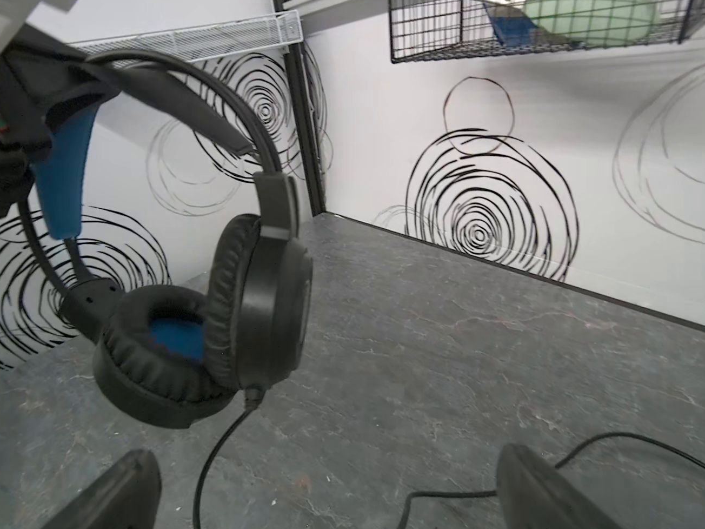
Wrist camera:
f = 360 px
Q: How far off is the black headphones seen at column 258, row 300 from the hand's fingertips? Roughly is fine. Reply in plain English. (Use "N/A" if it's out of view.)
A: 0.12 m, roughly.
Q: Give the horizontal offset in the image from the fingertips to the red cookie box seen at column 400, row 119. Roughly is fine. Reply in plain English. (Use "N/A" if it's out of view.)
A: N/A
